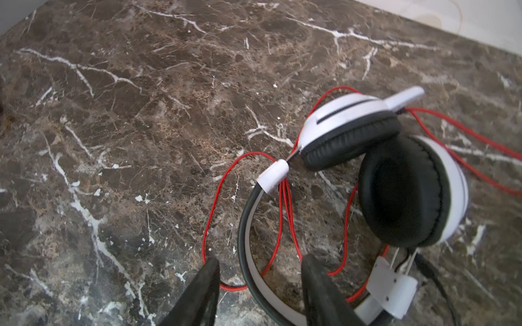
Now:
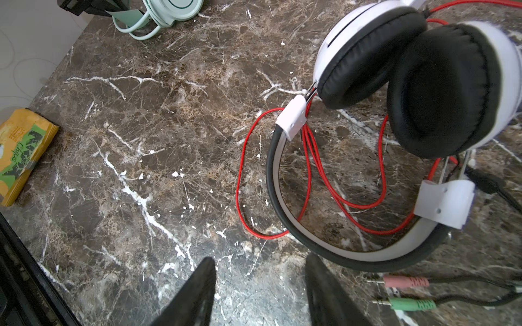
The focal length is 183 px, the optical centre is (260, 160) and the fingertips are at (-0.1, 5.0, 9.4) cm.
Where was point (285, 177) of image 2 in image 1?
[256, 226]
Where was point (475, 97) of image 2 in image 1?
[429, 218]
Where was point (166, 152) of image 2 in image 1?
[133, 170]
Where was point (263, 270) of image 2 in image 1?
[219, 324]
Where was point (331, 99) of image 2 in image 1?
[311, 167]
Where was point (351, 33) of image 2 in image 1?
[340, 122]
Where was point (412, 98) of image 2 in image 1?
[381, 182]
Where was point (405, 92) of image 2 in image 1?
[375, 175]
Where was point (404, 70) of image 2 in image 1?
[377, 158]
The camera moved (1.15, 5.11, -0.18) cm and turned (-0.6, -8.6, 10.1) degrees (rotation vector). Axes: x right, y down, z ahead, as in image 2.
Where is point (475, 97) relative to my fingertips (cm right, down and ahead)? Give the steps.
Match in image 1: (429, 218)
Lens distortion: small, but non-square pixels can throw off triangulation
Depth ~ 11.6 cm
Right of the camera ~ 13.6 cm
Down from the camera ~ -3.7 cm
Offset = (right, down, depth) - fingertips = (13.6, -3.7, 11.6) - (-0.1, 5.0, 9.4) = (13.7, -8.7, 2.2) cm
If I closed now, would that point be between the fingertips? no
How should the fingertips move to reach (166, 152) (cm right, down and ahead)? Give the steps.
Match in image 1: (133, 170)
Lens distortion: small
Without the rotation = (133, 170) rotated by (0.6, 8.6, -10.1) degrees = (173, 185)
Disparity in y = 185 - 152 = 33 px
Pixels from centre = 185 - 160 = 25 px
Depth = (focal length * move down - pixels from centre * move ahead) / disparity = (183 * 5.11 - 25 * (-0.18)) / 33 = (935.13 - (-4.5)) / 33 = 939.63 / 33 = 28.5 cm
Right of the camera = (x - centre x) * depth / focal length = (166 - 260) * 28.5 / 183 = -14.6 cm
Down from the camera = (y - centre y) * depth / focal length = (152 - 160) * 28.5 / 183 = -1.2 cm
Offset = (right, down, depth) - fingertips = (-14.6, -1.2, 28.5) - (-0.1, 5.0, 9.4) = (-14.5, -6.2, 19.1) cm
If I closed now, would that point be between the fingertips? no
